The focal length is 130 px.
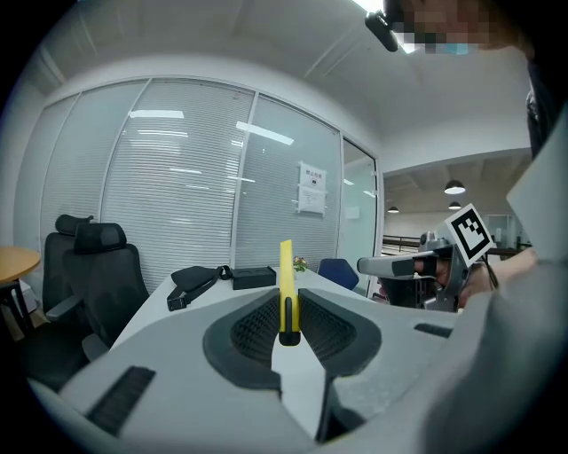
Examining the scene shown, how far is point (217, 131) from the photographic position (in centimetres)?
83.3

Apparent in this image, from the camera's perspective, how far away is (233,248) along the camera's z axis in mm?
909

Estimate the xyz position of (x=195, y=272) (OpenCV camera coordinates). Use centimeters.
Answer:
(-50.4, 27.0, 64.5)

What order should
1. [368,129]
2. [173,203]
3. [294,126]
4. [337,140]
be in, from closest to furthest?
[173,203] < [294,126] < [337,140] < [368,129]

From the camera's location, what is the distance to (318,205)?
1245 mm

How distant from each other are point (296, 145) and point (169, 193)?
111.3 centimetres

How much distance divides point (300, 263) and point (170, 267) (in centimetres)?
87.0

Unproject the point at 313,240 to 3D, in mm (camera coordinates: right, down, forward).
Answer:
(266, 153, 1243)

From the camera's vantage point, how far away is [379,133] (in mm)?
1882

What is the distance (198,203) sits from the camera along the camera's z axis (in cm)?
80.5

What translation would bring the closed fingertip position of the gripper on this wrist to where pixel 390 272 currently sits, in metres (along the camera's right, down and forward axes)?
(0.123, 0.007, 0.028)

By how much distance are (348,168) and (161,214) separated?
189.9 cm

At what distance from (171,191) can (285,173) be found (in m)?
0.871

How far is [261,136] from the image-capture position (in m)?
0.994

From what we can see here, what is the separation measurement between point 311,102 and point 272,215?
1.433m

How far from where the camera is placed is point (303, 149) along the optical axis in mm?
1173

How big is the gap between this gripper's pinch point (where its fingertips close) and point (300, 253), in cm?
109.6

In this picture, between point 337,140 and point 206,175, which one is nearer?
point 206,175

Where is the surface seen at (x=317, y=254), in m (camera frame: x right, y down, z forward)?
(0.309, 0.288, 1.267)

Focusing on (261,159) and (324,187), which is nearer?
(261,159)

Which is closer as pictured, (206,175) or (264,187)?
(206,175)

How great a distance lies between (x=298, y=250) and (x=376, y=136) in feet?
7.875

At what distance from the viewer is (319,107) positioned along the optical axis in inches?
49.77

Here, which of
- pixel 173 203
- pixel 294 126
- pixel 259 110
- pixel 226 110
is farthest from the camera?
pixel 294 126

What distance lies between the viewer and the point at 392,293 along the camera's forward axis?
0.478 ft

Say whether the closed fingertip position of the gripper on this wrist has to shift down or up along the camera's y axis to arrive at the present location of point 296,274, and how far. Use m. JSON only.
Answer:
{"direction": "down", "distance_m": 0.257}

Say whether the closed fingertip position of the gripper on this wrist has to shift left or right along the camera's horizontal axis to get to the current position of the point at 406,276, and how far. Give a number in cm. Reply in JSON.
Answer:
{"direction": "right", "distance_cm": 13.8}
